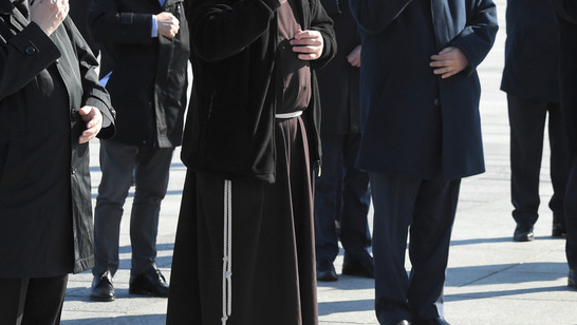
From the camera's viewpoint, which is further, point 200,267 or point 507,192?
point 507,192

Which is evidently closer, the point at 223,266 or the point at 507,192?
the point at 223,266

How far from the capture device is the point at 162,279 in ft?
29.8

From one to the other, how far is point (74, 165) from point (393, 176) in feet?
6.69

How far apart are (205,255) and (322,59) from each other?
94cm

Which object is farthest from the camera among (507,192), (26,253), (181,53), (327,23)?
(507,192)

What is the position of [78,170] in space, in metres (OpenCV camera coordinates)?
(-0.73, 0.03, 6.45)

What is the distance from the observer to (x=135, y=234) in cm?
909

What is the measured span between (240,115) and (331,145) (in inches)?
121

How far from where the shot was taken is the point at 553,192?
37.7 feet

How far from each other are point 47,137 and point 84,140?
131mm

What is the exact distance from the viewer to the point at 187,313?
7116 millimetres

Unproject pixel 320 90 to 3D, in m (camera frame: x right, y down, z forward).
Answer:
(0.17, -0.39, 9.83)

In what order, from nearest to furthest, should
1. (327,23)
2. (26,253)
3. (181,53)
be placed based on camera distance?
(26,253) < (327,23) < (181,53)

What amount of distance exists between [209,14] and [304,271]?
109 cm

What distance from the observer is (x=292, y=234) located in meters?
7.03

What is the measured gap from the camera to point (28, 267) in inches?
246

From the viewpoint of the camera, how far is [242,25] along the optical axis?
669 centimetres

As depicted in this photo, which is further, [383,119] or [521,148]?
[521,148]

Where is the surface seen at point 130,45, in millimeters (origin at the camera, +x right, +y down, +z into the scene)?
(-774, -574, 9005)

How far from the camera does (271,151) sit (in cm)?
688

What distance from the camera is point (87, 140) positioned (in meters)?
6.36

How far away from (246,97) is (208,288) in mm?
744
